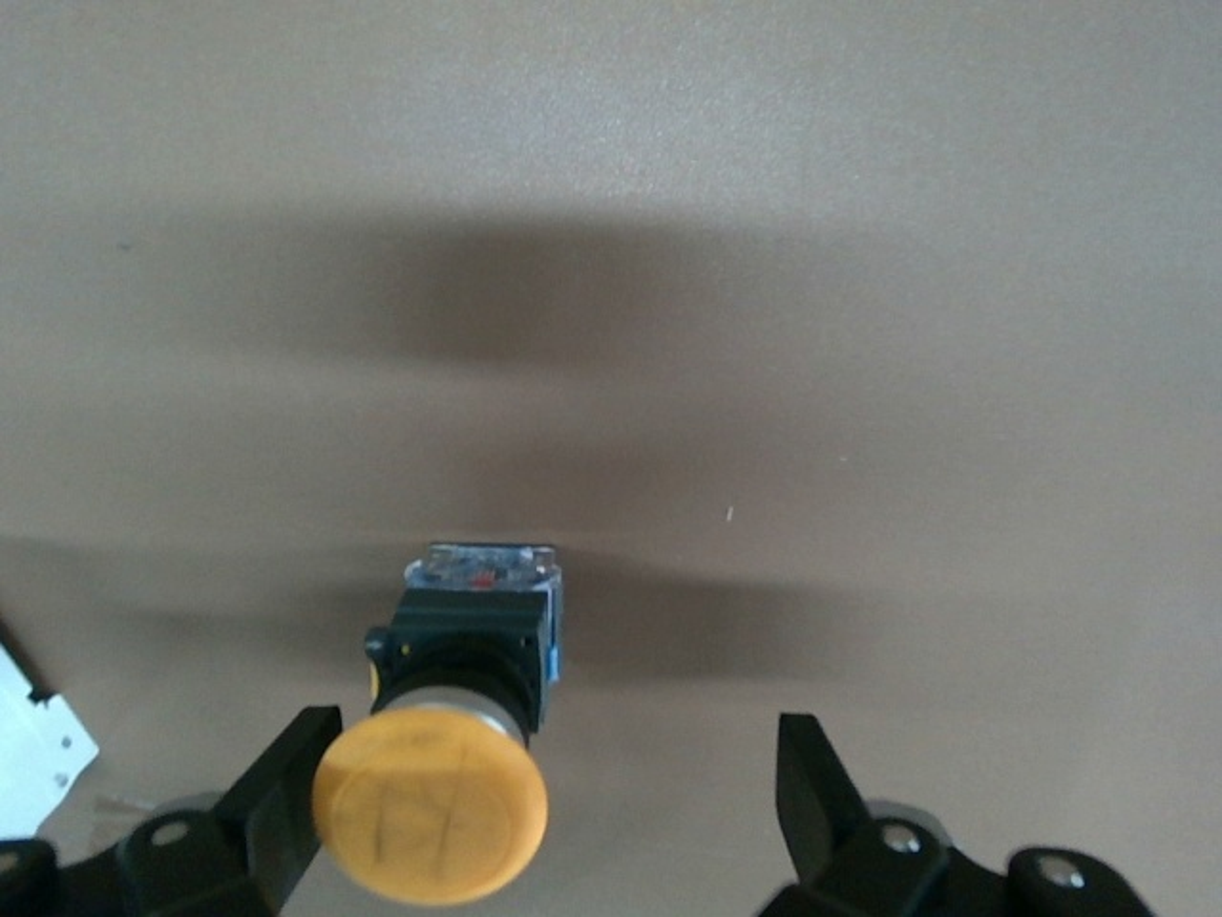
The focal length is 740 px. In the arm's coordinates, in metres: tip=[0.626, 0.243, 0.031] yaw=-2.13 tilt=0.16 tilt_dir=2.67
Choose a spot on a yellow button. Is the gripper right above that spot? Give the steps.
Yellow button: at (434, 810)
Where the gripper would land: (572, 646)
Gap right in the image ~ -0.020 m
Gap up in the image ~ 0.017 m (as if seen from straight overhead; perspective puts the point's pixel below the landing spot)
Image right, in the arm's axes = (cos(yaw), sin(yaw)) = (cos(-2.13), sin(-2.13)) = (-0.531, -0.848)
Image up, in the arm's axes = (-sin(yaw), cos(yaw)) = (0.848, -0.531)
Move = gap right * image right + gap up * image up = -0.020 * (-0.531, -0.848) + 0.017 * (0.848, -0.531) = (0.025, 0.008) m
Target = tip + move = (0.626, 0.243) + (0.025, 0.008) = (0.651, 0.251) m
Distance to move = sqrt(0.025**2 + 0.008**2) = 0.026 m
Lined up (within 0.02 m)? 0.026 >= 0.02, so no
